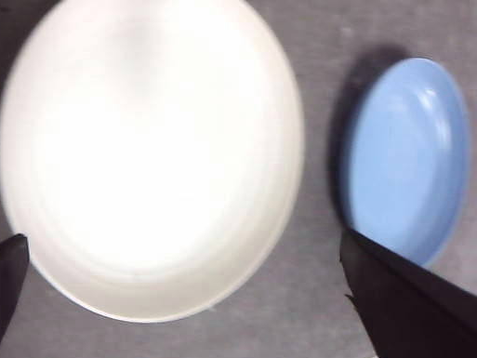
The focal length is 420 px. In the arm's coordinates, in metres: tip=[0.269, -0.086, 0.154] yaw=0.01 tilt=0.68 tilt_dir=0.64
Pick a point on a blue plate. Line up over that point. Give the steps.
Blue plate: pixel (405, 159)
Spot straight below the gripper: (60, 200)
Gap right in the picture ≈ 0.331 m
Gap up in the picture ≈ 0.017 m
Picture right, in the arm's axes = (cos(yaw), sin(yaw)) = (cos(0.01), sin(0.01)) = (1.000, 0.010)
Picture up, in the arm's axes = (-sin(yaw), cos(yaw)) = (-0.010, 1.000)
Move = gap right × picture right + gap up × picture up = 0.331 × (1.000, 0.010) + 0.017 × (-0.010, 1.000) = (0.331, 0.020) m
Target = tip + move = (0.269, -0.086) + (0.331, 0.020) = (0.600, -0.066) m
Length of the move = √(0.331² + 0.020²) = 0.332 m
Lined up already (within 0.02 m)? 0.332 ≥ 0.02, so no
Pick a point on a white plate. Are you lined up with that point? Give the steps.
White plate: pixel (152, 126)
Spot straight below the gripper: (60, 200)
Gap right in the picture ≈ 0.057 m
Gap up in the picture ≈ 0.041 m
Picture right, in the arm's axes = (cos(yaw), sin(yaw)) = (cos(0.01), sin(0.01)) = (1.000, 0.010)
Picture up, in the arm's axes = (-sin(yaw), cos(yaw)) = (-0.010, 1.000)
Move = gap right × picture right + gap up × picture up = 0.057 × (1.000, 0.010) + 0.041 × (-0.010, 1.000) = (0.057, 0.042) m
Target = tip + move = (0.269, -0.086) + (0.057, 0.042) = (0.326, -0.044) m
Length of the move = √(0.057² + 0.042²) = 0.071 m
Lined up (within 0.02 m)? 0.071 ≥ 0.02, so no
